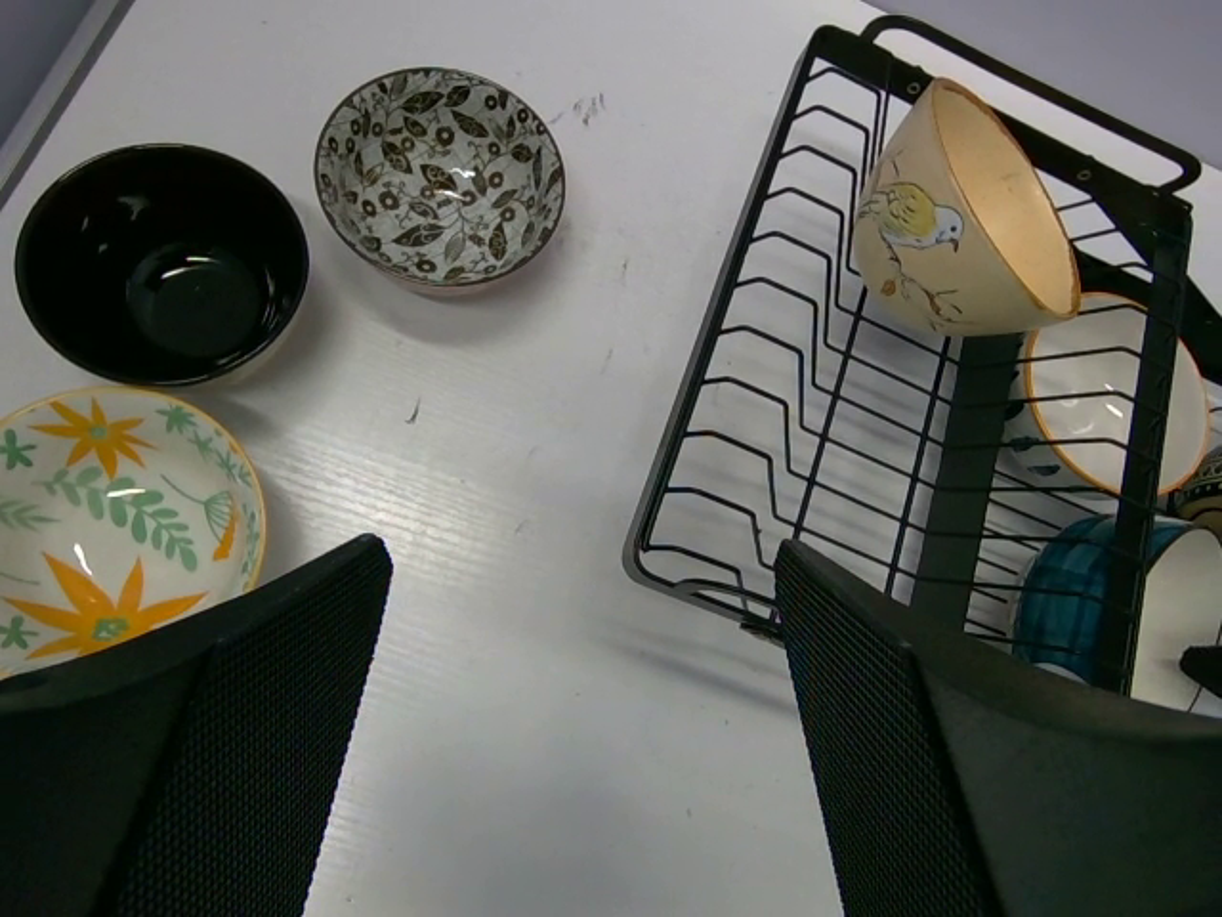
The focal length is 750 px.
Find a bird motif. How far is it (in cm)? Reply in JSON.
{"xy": [909, 220], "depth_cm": 29.8}
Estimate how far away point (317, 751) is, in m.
0.115
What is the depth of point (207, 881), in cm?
8.5
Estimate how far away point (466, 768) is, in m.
0.349
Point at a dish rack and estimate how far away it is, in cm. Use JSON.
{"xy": [837, 428], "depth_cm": 43.3}
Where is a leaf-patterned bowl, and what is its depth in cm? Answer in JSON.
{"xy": [440, 170], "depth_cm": 40.1}
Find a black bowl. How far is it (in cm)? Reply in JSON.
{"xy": [163, 256], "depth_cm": 35.2}
